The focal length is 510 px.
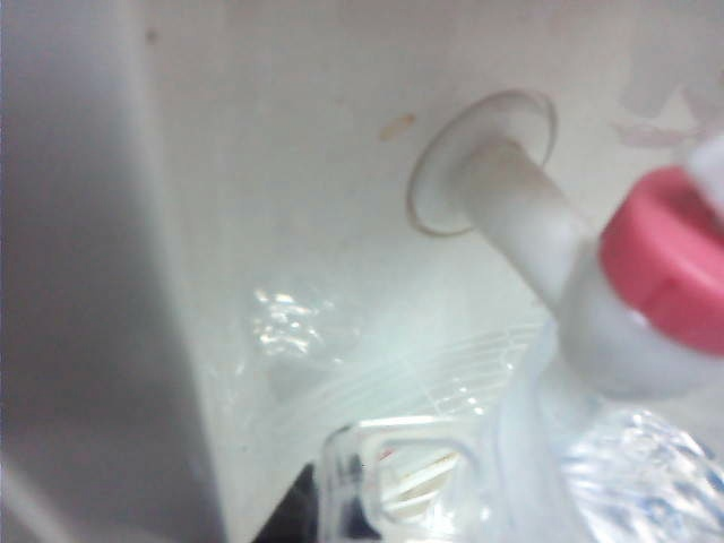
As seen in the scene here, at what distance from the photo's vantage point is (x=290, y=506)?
84 millimetres
